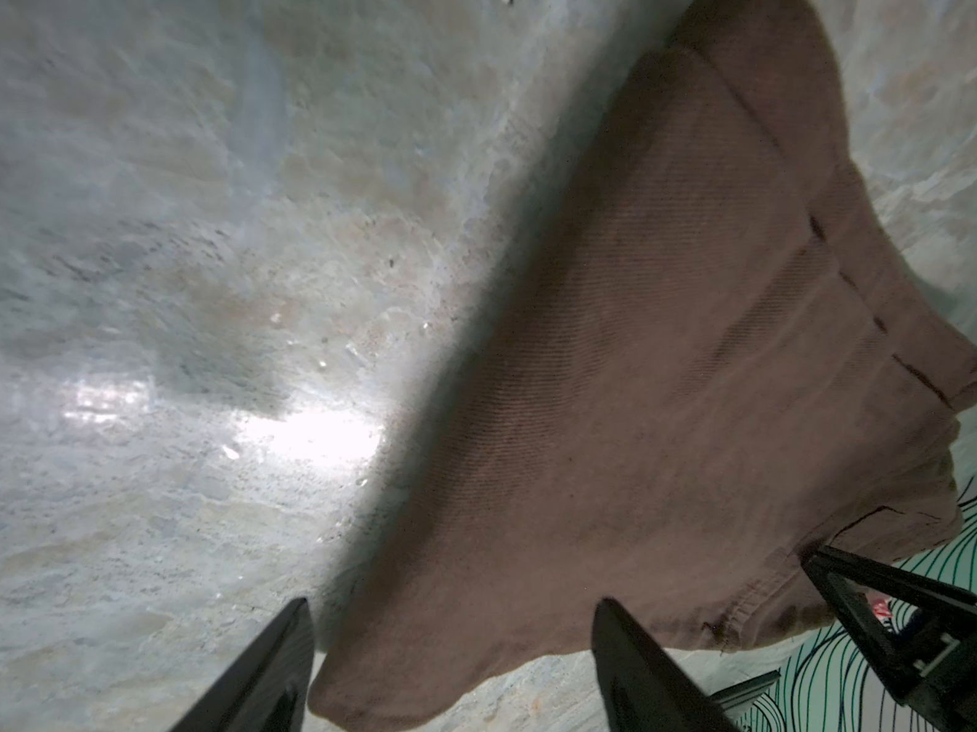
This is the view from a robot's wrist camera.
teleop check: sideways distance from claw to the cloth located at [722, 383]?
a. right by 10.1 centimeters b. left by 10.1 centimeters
a

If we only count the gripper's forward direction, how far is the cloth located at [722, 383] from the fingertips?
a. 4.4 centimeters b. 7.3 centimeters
b

